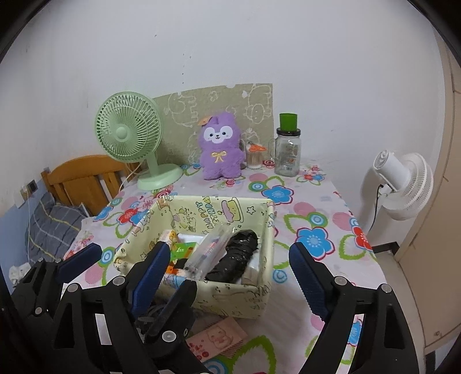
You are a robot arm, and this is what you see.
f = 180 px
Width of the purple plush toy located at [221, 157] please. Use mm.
121 millimetres
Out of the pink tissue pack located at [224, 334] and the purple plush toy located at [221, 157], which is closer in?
the pink tissue pack
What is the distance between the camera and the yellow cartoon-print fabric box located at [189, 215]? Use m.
0.310 metres
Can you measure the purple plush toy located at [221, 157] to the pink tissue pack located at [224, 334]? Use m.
0.453 metres
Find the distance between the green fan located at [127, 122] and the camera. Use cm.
38.4 centimetres
